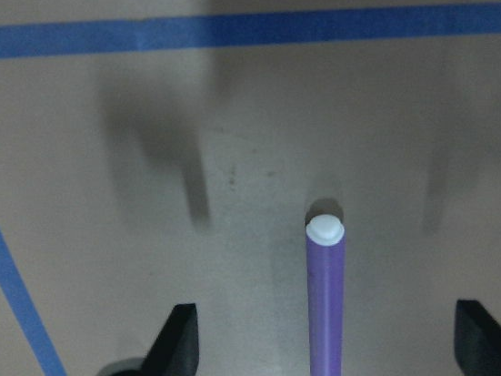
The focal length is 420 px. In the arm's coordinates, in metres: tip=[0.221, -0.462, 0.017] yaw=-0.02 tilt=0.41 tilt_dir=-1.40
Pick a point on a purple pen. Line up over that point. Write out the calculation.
Purple pen: pixel (325, 230)
Going straight down, the gripper lands at: (316, 274)
Error right in the picture ~ 0.004 m
Error up in the picture ~ 0.022 m
Picture right, in the arm's axes = (cos(yaw), sin(yaw)) = (cos(-0.02), sin(-0.02)) = (1.000, -0.020)
Picture up, in the arm's axes = (-sin(yaw), cos(yaw)) = (0.020, 1.000)
Move = error right * picture right + error up * picture up = 0.004 * (1.000, -0.020) + 0.022 * (0.020, 1.000) = (0.004, 0.022) m
Goal = tip + move = (0.221, -0.462) + (0.004, 0.022) = (0.225, -0.440) m
Distance to move = sqrt(0.004**2 + 0.022**2) = 0.022 m
Lined up to begin with (within 0.02 m)? 0.022 >= 0.02, so no
